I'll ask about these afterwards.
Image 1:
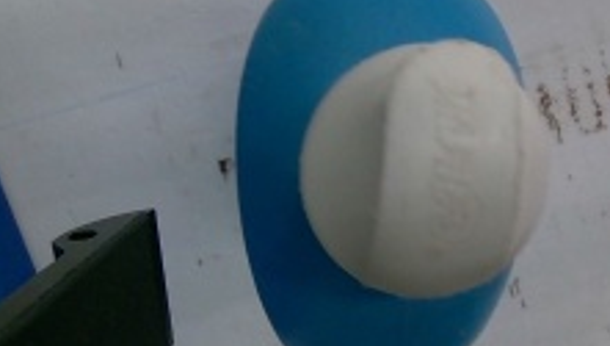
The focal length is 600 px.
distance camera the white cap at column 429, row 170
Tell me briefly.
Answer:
I'd estimate 6.6 centimeters.
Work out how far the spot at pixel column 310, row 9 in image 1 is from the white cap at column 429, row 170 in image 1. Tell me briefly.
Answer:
Straight line: 4.2 centimeters.
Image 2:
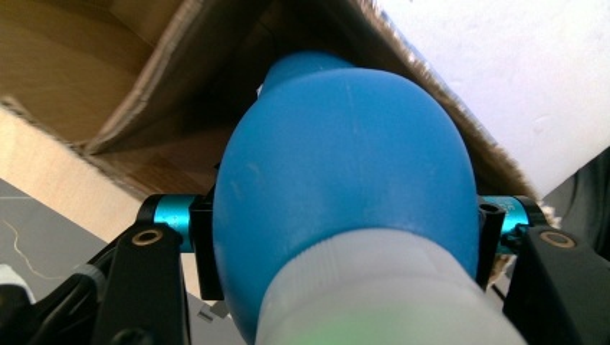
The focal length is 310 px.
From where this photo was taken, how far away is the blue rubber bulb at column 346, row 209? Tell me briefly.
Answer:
The blue rubber bulb at column 346, row 209 sits about 6.6 centimeters away.
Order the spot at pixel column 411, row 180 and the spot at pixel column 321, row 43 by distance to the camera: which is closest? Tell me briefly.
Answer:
The spot at pixel column 411, row 180 is closer to the camera.
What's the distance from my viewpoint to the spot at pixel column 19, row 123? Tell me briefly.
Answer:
Roughly 28.5 centimeters.
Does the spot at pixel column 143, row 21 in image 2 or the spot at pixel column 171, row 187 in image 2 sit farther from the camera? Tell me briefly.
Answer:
That's the spot at pixel column 143, row 21 in image 2.
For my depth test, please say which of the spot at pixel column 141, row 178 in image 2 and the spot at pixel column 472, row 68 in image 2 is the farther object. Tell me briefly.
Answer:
Probably the spot at pixel column 472, row 68 in image 2.
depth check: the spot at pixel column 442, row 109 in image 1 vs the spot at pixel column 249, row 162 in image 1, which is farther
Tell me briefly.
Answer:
The spot at pixel column 249, row 162 in image 1.
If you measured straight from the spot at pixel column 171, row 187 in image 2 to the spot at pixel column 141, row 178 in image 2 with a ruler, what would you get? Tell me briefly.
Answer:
1.2 centimeters or so.
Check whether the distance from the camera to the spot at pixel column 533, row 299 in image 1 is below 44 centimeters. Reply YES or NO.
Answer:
YES
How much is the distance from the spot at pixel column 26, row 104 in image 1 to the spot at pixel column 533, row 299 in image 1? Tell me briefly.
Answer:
It's about 23.7 centimeters.
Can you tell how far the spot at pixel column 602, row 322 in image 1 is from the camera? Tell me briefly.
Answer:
The depth is 27.7 centimeters.
